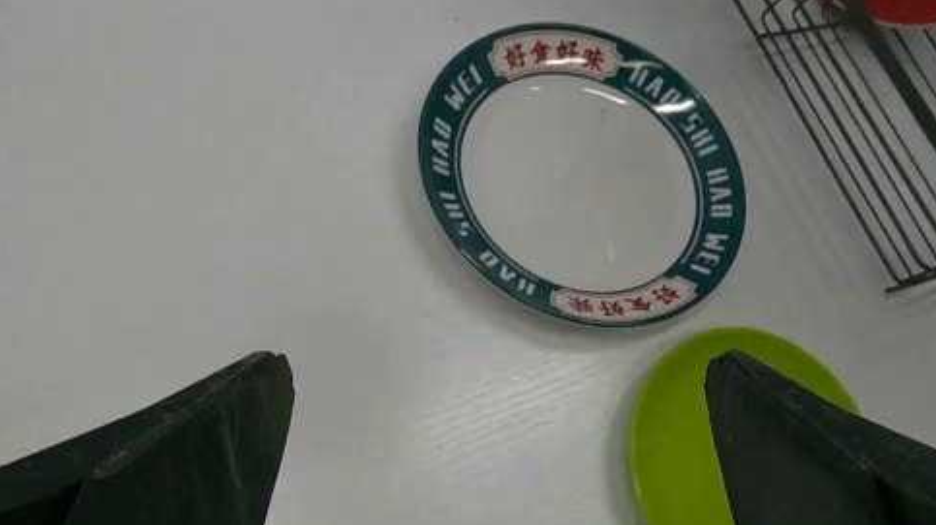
> What's the approach-axis offset to the lime green plate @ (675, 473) from the fingertips?
0.089 m ahead.
> how much left or right till im lined up with the lime green plate
0.082 m to the right.
